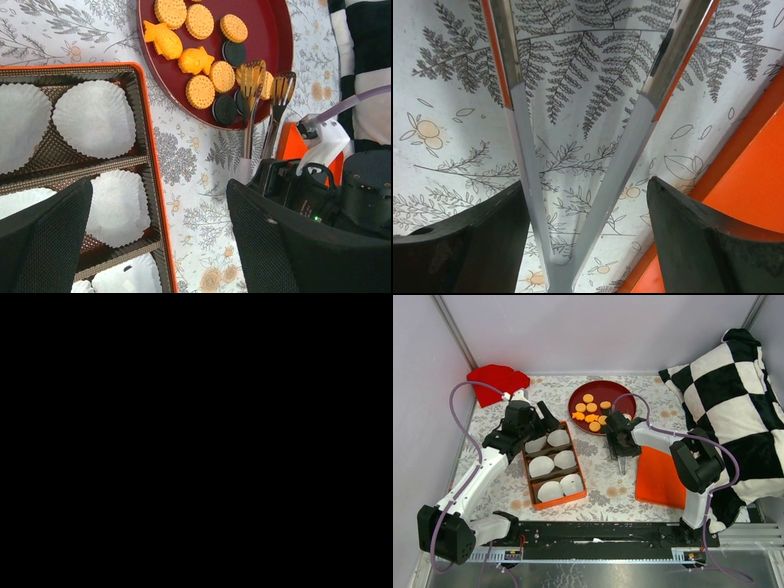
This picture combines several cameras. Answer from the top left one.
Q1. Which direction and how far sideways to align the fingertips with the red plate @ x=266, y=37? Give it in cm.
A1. 18.5 centimetres to the right.

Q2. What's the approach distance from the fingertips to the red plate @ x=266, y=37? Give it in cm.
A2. Roughly 37.2 centimetres.

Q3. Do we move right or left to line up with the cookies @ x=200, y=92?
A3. Right.

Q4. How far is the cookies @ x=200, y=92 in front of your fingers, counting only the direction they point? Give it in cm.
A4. Roughly 22.5 centimetres.

